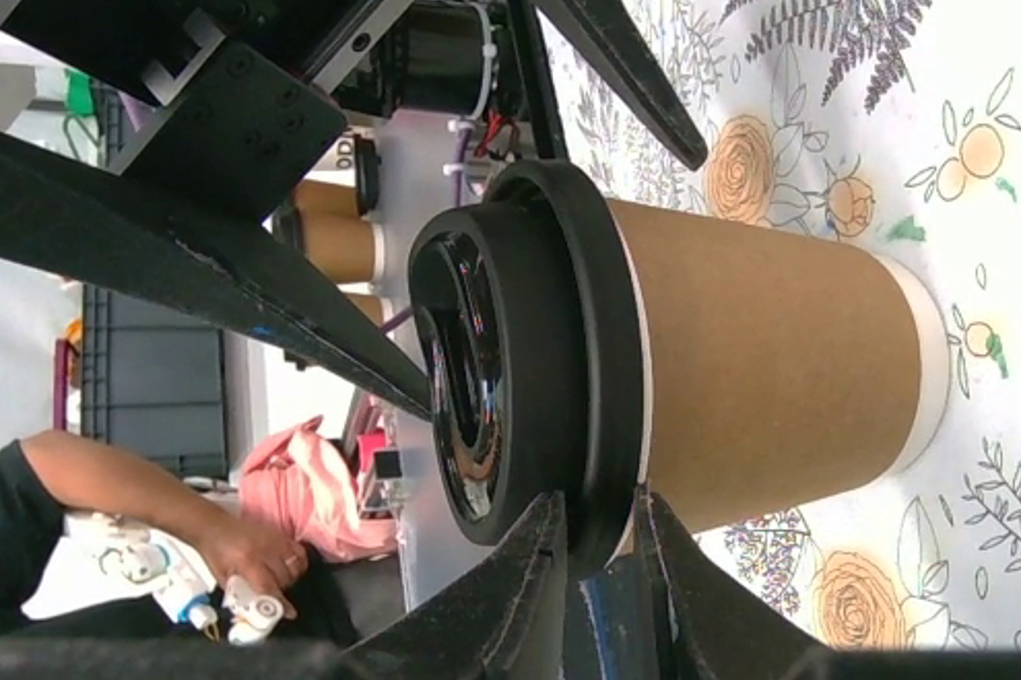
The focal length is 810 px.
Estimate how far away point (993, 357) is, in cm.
18.5
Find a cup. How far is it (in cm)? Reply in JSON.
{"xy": [755, 371], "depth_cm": 16.2}
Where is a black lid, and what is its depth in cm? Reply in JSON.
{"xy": [520, 283], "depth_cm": 14.3}
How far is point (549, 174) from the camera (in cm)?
15.2
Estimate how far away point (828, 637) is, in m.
0.241
